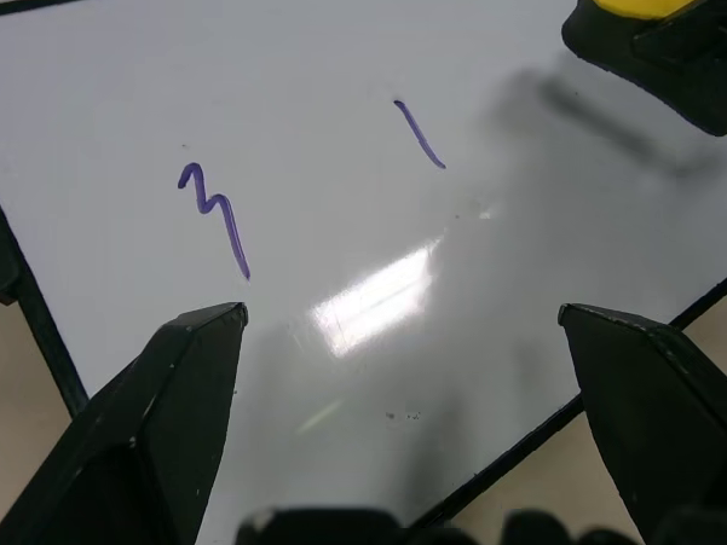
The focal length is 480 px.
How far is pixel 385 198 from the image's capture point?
161 mm

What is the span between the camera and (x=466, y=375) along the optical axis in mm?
144

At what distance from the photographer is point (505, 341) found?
151 mm

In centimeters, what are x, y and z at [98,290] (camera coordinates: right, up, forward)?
(-7.1, -0.5, 12.7)

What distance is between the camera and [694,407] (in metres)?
0.065

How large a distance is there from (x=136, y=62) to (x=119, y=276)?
0.075m

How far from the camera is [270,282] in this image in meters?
0.139

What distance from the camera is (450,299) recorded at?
0.152 metres

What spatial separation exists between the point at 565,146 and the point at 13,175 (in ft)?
0.615

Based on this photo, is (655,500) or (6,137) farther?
(6,137)

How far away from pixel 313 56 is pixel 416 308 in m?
0.100

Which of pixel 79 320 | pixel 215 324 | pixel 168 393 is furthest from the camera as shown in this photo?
pixel 79 320

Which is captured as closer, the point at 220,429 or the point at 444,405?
the point at 220,429

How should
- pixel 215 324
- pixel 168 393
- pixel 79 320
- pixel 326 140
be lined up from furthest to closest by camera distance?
pixel 326 140, pixel 79 320, pixel 215 324, pixel 168 393

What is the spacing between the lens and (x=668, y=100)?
15.1 cm

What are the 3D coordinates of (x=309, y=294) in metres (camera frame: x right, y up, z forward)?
(-0.016, -0.007, 0.141)

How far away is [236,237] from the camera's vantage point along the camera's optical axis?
142mm

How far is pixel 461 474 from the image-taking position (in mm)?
132

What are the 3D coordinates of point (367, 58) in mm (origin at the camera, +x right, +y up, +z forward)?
(1, 80, 180)

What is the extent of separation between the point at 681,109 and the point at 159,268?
0.168m

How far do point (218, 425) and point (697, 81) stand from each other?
0.532ft
